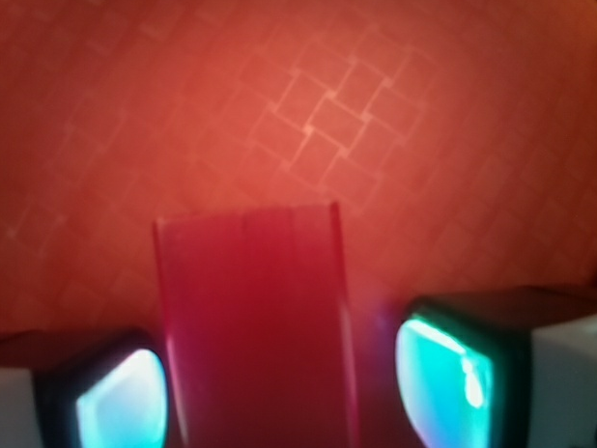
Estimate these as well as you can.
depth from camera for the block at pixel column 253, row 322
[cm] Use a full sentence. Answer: The camera is separated from the block at pixel column 253, row 322 by 4.7 cm.
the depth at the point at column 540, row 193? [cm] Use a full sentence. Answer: Seen from the camera, the point at column 540, row 193 lies at a depth of 6.4 cm.
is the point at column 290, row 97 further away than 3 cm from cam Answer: yes
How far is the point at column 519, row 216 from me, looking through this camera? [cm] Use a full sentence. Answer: The distance between the camera and the point at column 519, row 216 comes out to 6.4 cm.
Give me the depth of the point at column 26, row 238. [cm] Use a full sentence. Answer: The point at column 26, row 238 has a depth from the camera of 5.7 cm.
